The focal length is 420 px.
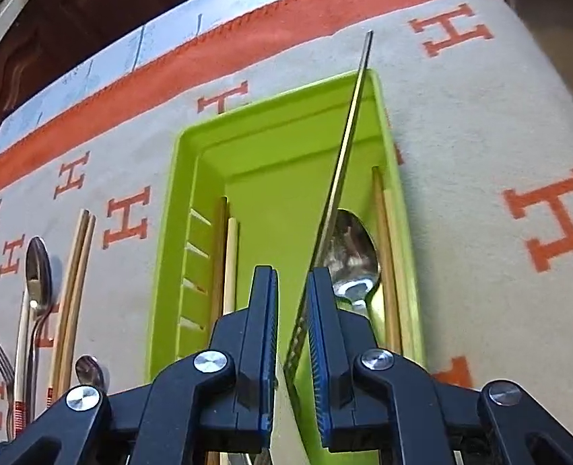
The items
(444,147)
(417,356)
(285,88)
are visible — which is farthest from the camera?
(285,88)

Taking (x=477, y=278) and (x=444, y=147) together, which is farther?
(x=444, y=147)

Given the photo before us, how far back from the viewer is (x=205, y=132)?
0.23 meters

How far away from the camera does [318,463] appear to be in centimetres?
16.5

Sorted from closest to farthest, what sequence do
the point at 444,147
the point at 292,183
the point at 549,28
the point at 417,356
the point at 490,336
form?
the point at 417,356 < the point at 490,336 < the point at 444,147 < the point at 292,183 < the point at 549,28

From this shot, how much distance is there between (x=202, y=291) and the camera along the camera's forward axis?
21.3cm

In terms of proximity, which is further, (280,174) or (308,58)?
(308,58)

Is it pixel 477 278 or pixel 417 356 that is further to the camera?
pixel 477 278

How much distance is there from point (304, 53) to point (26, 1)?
89.4 cm

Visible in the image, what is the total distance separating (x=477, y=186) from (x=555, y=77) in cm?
9.6

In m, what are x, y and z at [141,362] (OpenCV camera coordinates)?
(-0.087, 0.081, 0.232)

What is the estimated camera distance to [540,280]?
0.516 ft

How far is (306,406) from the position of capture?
0.18 meters

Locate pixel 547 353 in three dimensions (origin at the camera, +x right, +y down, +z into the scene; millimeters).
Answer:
(108, 54, 144)

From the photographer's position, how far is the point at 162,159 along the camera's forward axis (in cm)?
30.1

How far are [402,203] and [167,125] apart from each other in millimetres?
230

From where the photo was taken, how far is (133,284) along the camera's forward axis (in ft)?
0.85

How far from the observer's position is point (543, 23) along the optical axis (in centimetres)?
67.2

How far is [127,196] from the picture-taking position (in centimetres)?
30.1

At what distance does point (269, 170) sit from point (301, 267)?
0.221 ft

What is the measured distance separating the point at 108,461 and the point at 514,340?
0.16 m

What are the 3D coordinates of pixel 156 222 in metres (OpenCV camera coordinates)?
(-0.089, -0.006, 0.275)

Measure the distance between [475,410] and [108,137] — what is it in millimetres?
370
